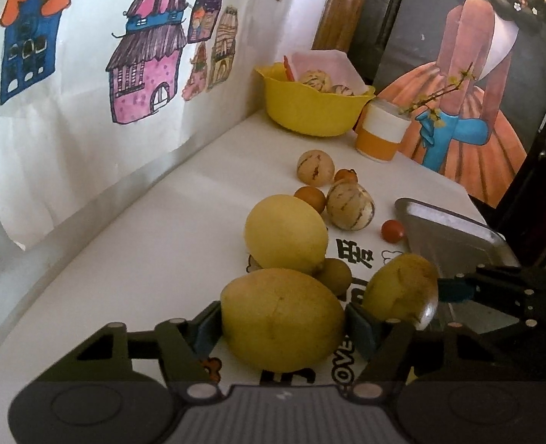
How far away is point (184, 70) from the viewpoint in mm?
207

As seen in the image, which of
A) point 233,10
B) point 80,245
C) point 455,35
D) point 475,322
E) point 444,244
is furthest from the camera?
point 455,35

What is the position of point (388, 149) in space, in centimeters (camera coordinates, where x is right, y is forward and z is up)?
(20.2, 46.0, 13.0)

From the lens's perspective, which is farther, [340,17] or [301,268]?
[340,17]

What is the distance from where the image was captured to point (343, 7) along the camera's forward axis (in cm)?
44.3

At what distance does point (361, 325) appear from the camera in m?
0.11

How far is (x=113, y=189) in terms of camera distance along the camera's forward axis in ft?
0.65

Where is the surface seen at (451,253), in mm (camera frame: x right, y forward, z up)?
(213, 289, -35)

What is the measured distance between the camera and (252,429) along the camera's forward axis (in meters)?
0.04

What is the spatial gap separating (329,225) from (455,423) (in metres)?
0.24

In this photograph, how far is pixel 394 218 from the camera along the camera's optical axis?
0.32 meters

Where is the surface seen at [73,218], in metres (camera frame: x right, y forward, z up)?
(-0.137, 0.159, 0.005)

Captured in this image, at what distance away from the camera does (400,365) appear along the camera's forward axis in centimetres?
6.4

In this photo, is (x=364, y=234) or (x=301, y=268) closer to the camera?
(x=301, y=268)

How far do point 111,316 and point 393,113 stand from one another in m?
0.47

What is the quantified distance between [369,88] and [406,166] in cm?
16.9

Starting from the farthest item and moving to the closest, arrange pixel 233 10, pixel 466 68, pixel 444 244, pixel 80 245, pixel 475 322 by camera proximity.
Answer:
pixel 466 68
pixel 444 244
pixel 233 10
pixel 475 322
pixel 80 245

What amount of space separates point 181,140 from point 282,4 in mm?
383

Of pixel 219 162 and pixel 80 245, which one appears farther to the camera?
pixel 219 162

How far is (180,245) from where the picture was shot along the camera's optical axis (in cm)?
20.3

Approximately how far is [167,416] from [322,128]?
45.9cm

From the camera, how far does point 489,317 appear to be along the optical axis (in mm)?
213

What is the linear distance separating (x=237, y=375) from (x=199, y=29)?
10.16 inches
